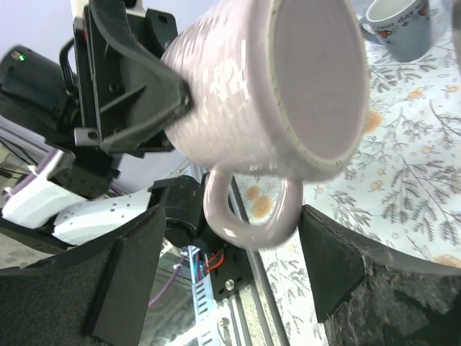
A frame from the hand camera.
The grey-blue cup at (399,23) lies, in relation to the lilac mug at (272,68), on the right side of it in the image.
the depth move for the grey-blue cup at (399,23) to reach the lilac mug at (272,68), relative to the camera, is closer
